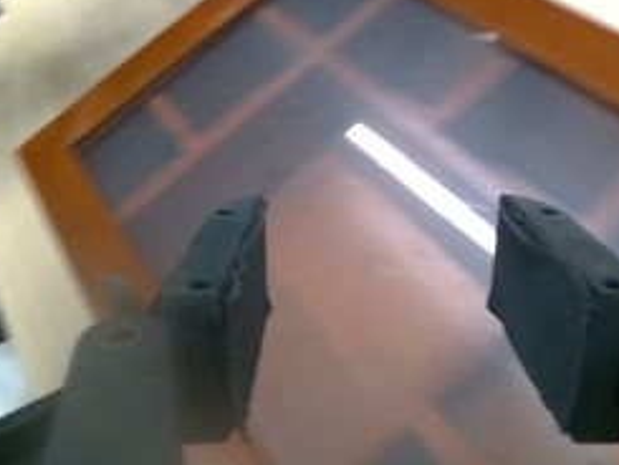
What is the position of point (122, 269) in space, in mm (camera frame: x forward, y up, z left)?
(272, -18, 90)

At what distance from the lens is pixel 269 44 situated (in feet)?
1.02

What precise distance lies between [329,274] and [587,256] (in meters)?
0.16

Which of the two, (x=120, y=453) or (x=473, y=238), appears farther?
(x=473, y=238)

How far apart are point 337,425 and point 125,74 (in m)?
0.25

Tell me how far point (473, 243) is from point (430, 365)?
5.2 cm

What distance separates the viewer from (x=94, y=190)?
30.2cm

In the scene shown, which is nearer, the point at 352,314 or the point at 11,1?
the point at 352,314

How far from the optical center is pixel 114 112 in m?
0.33

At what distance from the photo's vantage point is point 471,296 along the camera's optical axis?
21.1 centimetres

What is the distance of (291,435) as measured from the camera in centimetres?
21.1

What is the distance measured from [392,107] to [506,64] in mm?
57

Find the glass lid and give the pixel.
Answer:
(405,155)

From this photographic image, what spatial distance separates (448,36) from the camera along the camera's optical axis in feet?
0.89

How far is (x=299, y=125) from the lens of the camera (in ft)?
0.91

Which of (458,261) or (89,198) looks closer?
(458,261)

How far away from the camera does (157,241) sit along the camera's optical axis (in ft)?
0.89

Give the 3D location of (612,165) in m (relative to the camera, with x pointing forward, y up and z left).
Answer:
(0.214, 0.027, -0.122)
